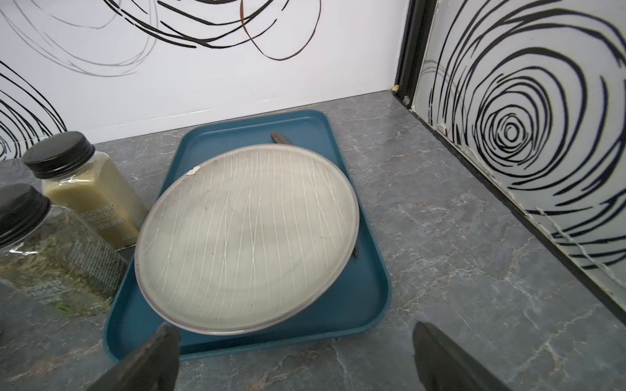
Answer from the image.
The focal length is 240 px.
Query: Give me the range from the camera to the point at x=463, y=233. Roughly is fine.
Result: Approx. 9 inches
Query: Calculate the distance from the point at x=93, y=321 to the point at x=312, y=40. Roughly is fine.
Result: Approx. 17 inches
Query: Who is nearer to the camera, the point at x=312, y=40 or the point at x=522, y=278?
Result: The point at x=522, y=278
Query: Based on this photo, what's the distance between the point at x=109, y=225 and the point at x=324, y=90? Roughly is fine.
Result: Approx. 15 inches
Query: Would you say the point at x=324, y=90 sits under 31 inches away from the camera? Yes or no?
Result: Yes
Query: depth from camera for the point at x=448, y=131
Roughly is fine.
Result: Approx. 16 inches
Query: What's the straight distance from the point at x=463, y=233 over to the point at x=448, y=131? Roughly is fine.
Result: Approx. 9 inches
